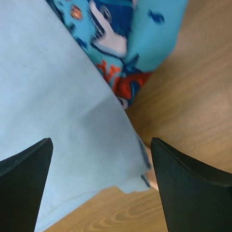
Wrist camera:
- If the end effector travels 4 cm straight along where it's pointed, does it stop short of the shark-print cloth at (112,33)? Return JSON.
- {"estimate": true}
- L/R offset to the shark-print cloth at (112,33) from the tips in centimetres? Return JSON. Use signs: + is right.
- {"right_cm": 0.9}
